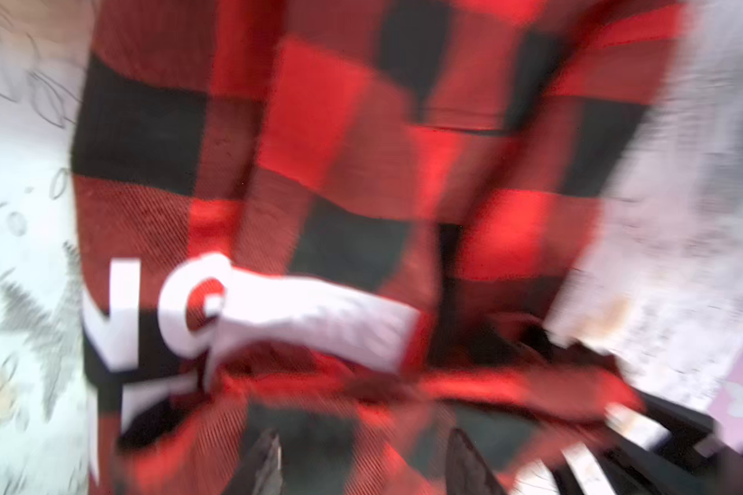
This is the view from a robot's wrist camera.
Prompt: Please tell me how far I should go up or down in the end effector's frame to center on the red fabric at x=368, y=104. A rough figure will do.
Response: 6 centimeters up

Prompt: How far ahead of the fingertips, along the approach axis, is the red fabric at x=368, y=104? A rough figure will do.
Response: 6 centimeters

